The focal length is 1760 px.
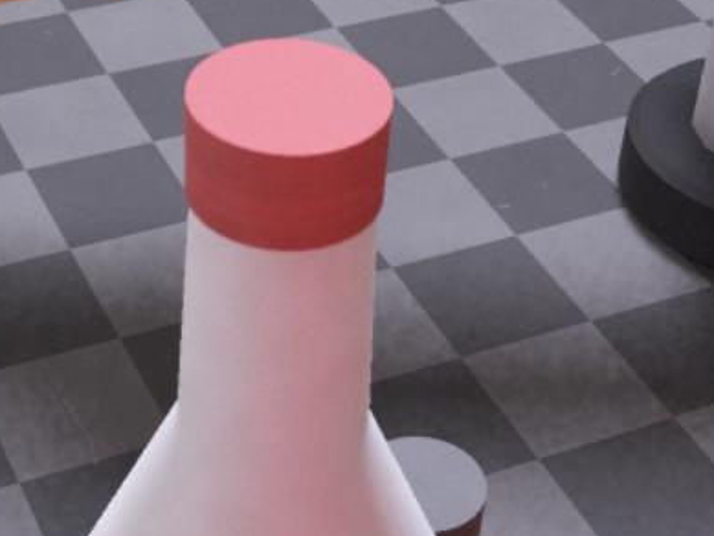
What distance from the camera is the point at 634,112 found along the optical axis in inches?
29.16

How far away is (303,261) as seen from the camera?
10.02 inches

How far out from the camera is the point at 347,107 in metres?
0.25

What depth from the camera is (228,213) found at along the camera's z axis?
250 millimetres

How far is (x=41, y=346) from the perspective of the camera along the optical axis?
0.65m

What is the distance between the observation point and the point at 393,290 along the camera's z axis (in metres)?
0.69

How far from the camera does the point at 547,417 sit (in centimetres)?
64.2
